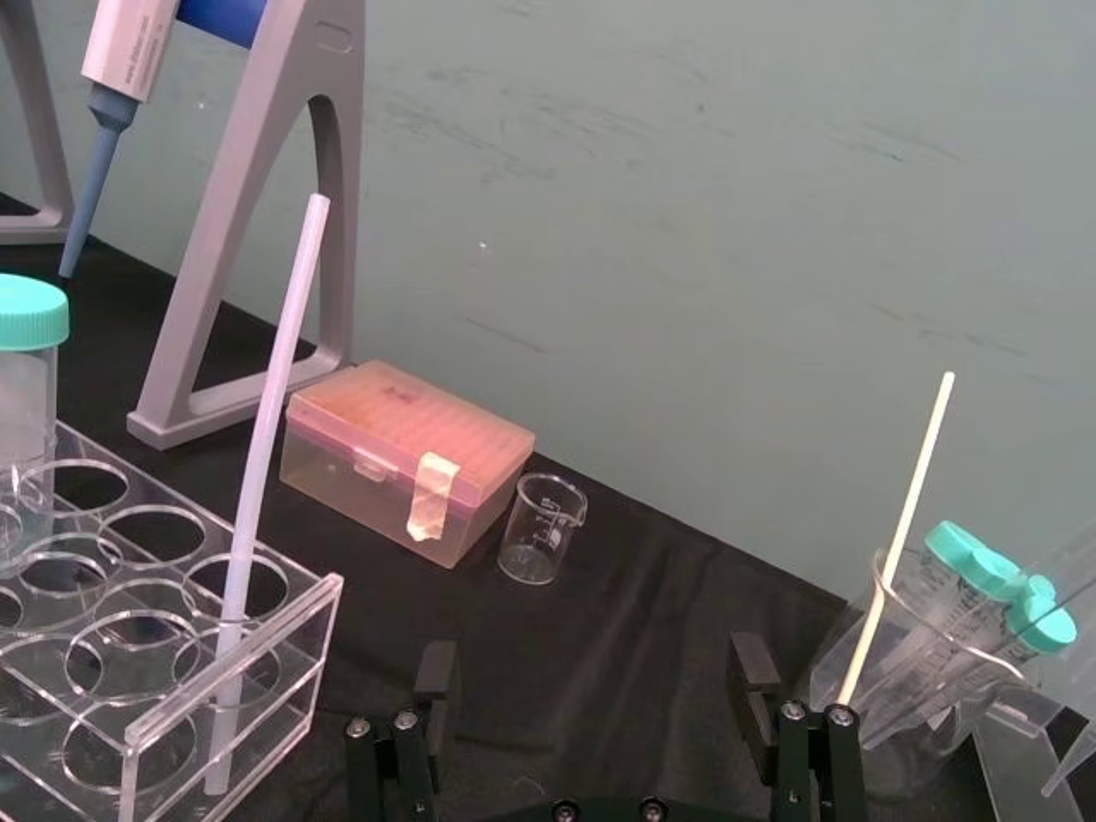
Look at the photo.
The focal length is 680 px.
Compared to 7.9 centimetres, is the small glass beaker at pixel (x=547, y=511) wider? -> No
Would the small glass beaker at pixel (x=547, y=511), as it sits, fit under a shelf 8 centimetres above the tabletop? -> Yes
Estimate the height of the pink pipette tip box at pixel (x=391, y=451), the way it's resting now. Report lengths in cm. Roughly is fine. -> The pink pipette tip box at pixel (x=391, y=451) rises 6 centimetres from the tabletop.
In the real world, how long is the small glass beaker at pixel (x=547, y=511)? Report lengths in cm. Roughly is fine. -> In the real world, the longest dimension of the small glass beaker at pixel (x=547, y=511) is about 6 centimetres.
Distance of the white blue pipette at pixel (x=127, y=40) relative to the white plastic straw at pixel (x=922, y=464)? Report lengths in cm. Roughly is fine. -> Between the white plastic straw at pixel (x=922, y=464) and the white blue pipette at pixel (x=127, y=40), the distance is 44 centimetres.
